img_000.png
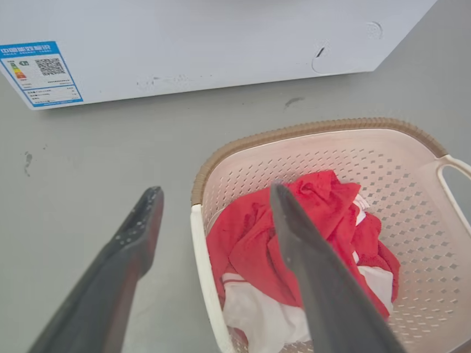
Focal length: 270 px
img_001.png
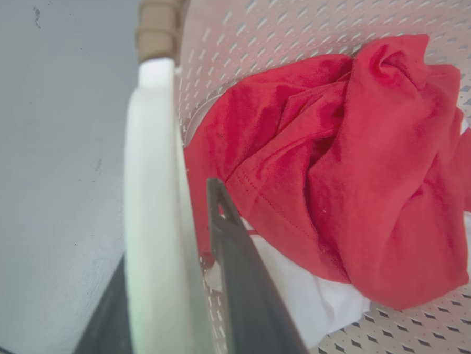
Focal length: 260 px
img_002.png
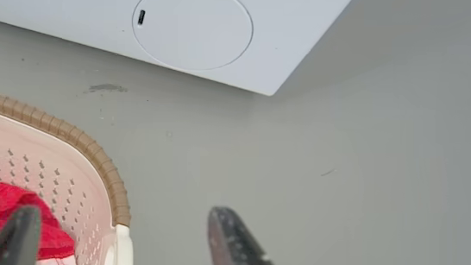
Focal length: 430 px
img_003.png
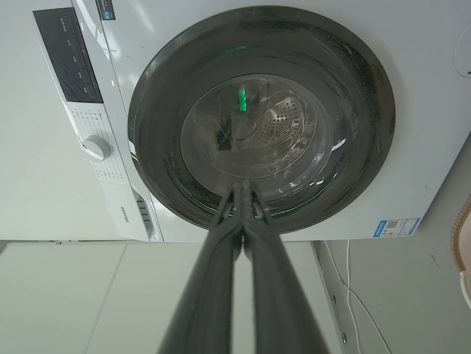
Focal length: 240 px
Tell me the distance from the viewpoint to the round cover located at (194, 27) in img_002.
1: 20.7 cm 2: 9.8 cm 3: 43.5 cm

3: 43.5 cm

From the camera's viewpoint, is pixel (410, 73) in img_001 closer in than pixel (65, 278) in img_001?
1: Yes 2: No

1: Yes

